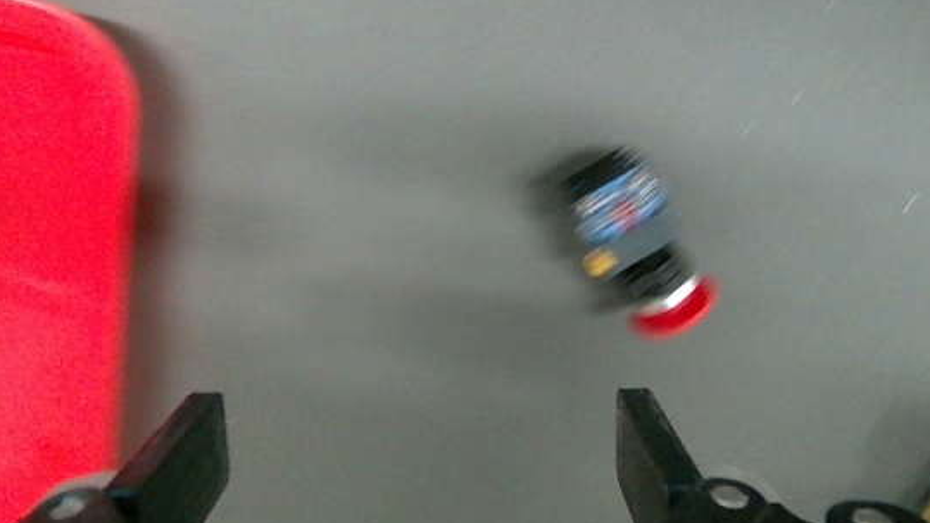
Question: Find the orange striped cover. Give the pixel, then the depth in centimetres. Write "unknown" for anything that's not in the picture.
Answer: unknown

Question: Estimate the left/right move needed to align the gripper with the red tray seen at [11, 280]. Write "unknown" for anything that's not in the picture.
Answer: Left 19 centimetres

